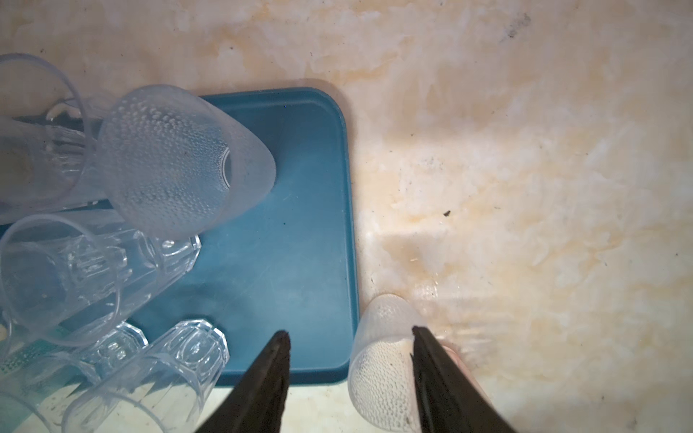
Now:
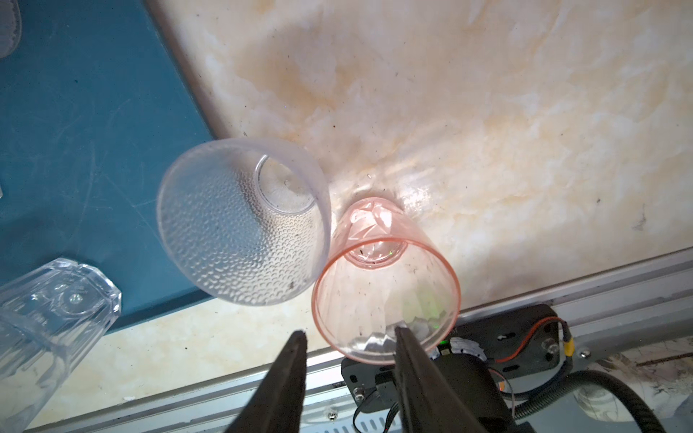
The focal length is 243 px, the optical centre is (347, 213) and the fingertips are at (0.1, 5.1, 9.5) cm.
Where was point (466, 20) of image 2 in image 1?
[531, 263]
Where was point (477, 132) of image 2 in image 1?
[525, 327]
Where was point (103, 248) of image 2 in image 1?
[237, 322]
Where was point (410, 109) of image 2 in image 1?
[485, 300]
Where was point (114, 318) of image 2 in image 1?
[218, 375]
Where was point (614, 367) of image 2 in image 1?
out of view
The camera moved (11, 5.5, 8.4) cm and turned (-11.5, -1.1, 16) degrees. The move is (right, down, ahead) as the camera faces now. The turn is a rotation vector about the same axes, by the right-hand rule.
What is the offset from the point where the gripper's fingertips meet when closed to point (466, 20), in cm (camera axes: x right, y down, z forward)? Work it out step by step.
In image 1: (531, 263)
Lens distortion: small, but non-square pixels can throw off triangulation
Estimated depth ≈ 14.6 cm
Right of the camera ≈ 7.1 cm
Down from the camera ≈ -10.9 cm
Offset = (right, down, depth) - fingertips = (7.1, -10.9, 14.6) - (0.1, 5.1, 9.5) = (7.0, -16.0, 5.1) cm
Would the fingertips close on that exact spot? no
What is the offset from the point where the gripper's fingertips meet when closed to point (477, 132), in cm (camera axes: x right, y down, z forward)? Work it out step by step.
In image 1: (525, 327)
Lens distortion: small, but non-square pixels can throw off triangulation
Estimated depth ≈ 16.8 cm
Right of the camera ≈ 9.0 cm
Down from the camera ≈ -5.2 cm
Offset = (right, down, depth) - fingertips = (9.0, -5.2, 16.8) - (0.1, 5.1, 9.5) = (8.9, -10.3, 7.3) cm
Would the fingertips close on that exact spot? no
